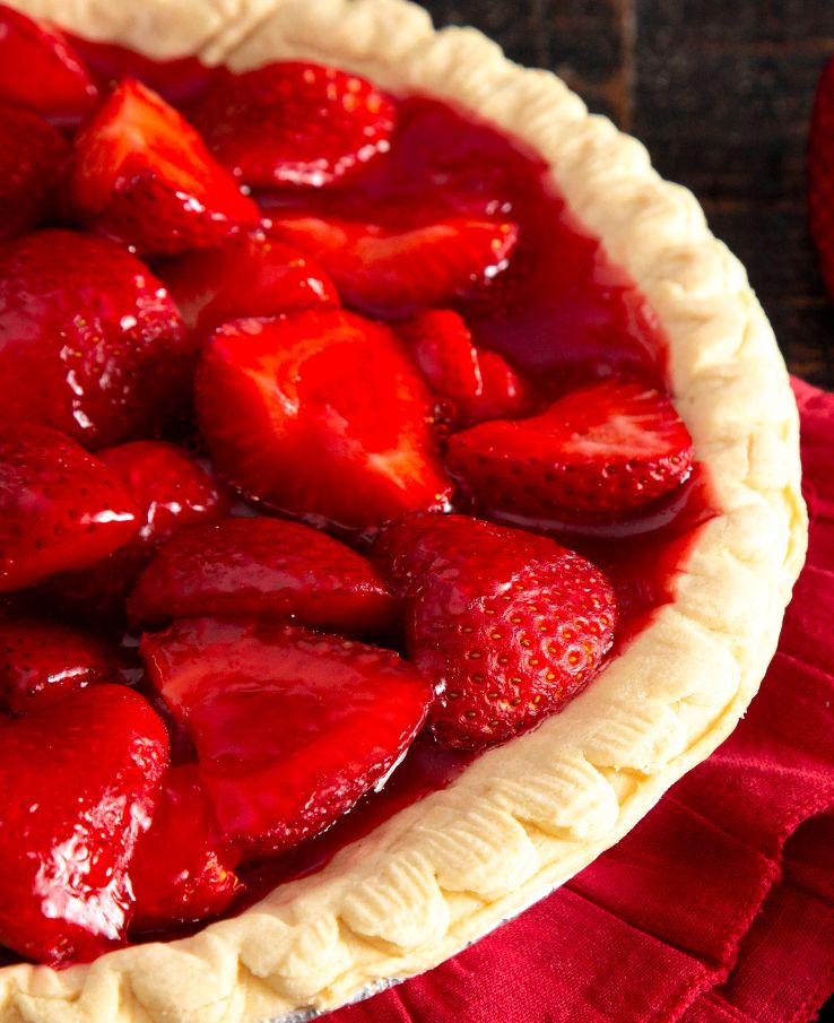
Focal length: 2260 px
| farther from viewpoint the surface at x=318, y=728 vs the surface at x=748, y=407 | the surface at x=748, y=407 |
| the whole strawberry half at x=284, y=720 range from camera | 11.4 in |
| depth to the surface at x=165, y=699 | 11.7 in |
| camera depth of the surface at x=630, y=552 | 12.7 in |
